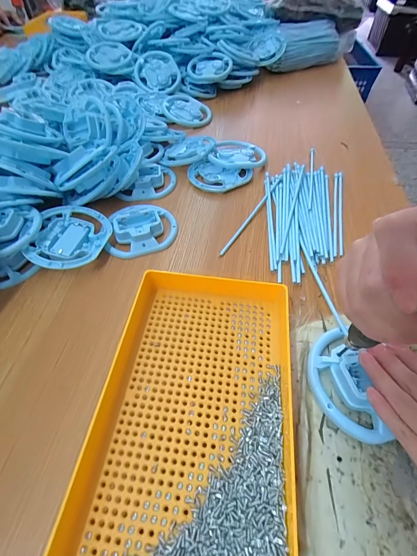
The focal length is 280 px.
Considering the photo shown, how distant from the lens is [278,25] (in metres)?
0.774

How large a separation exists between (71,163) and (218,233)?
232 millimetres

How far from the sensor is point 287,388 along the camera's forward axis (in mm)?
244

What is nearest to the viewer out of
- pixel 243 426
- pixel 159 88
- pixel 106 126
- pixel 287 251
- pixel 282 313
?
pixel 243 426

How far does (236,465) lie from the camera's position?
21.1 centimetres

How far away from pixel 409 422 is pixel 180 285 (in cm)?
22.2

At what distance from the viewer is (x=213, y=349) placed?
271mm

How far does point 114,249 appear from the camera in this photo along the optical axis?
14.48 inches

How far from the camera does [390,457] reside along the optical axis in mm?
226

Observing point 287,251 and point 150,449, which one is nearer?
point 150,449

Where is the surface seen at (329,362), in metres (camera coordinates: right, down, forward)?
(0.110, 0.077, 0.258)

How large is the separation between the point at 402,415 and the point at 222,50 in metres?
0.802

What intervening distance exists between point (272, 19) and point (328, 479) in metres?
1.047

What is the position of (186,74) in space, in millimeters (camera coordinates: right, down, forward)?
(-51, -480, 669)

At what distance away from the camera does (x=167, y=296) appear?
1.007 ft

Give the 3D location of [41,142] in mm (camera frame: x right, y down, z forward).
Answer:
(-255, -208, 432)

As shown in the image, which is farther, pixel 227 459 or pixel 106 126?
pixel 106 126

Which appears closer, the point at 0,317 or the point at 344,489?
the point at 344,489

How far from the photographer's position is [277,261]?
350mm

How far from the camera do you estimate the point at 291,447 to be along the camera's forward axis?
212mm

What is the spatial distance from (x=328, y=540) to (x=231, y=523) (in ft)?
0.237

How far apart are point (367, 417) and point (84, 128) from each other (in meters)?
0.529

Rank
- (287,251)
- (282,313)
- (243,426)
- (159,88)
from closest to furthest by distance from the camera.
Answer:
(243,426)
(282,313)
(287,251)
(159,88)
